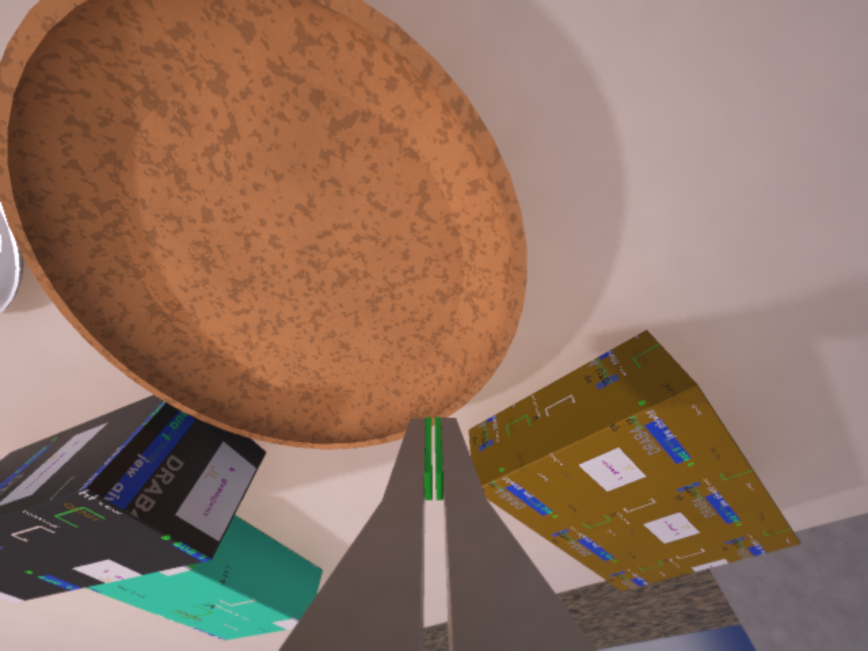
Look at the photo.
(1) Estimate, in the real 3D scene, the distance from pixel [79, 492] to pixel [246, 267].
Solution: 5 inches.
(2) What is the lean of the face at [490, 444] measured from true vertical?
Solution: 0°.
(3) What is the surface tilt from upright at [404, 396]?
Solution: 57°.
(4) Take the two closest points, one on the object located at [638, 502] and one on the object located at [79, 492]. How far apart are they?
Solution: 5 inches.
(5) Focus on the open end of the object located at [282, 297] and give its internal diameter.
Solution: 7 inches.
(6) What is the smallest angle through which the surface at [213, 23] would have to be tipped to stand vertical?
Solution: 52°.
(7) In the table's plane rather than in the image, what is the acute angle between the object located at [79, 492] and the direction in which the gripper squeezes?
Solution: 24°.
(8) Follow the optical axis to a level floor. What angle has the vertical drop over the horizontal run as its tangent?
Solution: 57°.
